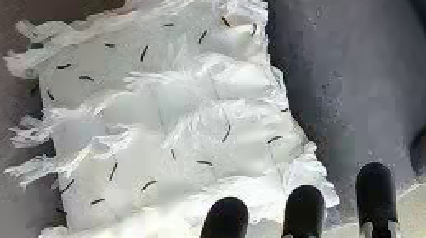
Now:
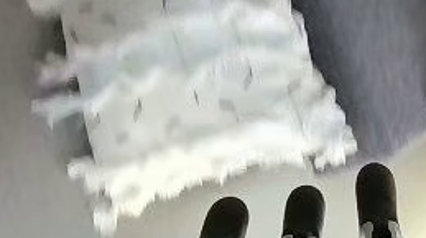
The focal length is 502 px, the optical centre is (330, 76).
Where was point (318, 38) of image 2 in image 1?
[297, 92]
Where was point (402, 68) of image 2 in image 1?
[383, 120]
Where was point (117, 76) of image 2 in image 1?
[93, 136]
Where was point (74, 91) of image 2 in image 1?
[49, 153]
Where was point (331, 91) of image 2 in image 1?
[311, 144]
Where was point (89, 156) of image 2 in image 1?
[62, 222]
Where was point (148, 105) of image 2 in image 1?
[124, 166]
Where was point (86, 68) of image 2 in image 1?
[62, 128]
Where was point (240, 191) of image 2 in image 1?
out of view
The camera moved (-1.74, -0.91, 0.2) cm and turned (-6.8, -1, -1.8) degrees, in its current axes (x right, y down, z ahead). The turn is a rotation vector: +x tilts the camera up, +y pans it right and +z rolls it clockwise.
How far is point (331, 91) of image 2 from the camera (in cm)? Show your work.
Same point in image 1: (311, 144)
Lens distortion: small
Without the rotation = (311, 144) rotated by (6.8, 1, 1.8) degrees = (319, 84)
Parallax in x = 319 - 331 = -12 px
Pixels from centre = 319 - 330 = -11 px
Depth = (focal length × move right - pixels from centre × move ahead) / parallax = (502 × (-1.74) - (-11) × 0.2) / (-12) = (-873.48 - (-2.2)) / (-12) = -871.28 / (-12) = 72.6 cm
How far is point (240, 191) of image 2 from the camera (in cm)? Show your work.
Same point in image 1: out of view, so can't triangulate
Depth by eye ≈ 98.7 cm
